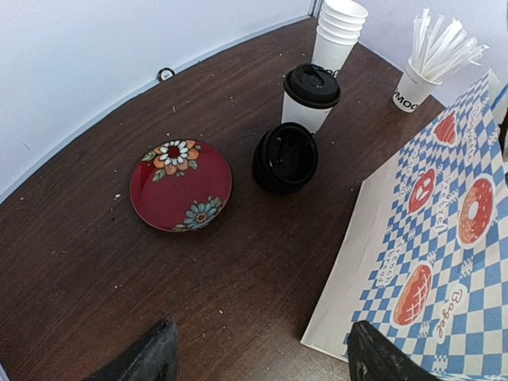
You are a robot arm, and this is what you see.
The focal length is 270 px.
[request] The black lid @ (309, 85) is the target. How far do I shift sideways and vertically to align? Report lengths in centimeters.
[reply] 6.6 to the right and 8.8 up
[request] The gripper must shift which way to line up with the red flowered bowl @ (182, 178), left or right?
[reply] left
[request] how far ahead of the gripper tips is the red flowered bowl @ (182, 178) along its axis
Report lengths in centimeters. Digits only.
[reply] 31.2
[request] The black lid @ (309, 85) is how far from the camera? Report lengths in centimeters. Digits only.
[reply] 35.8
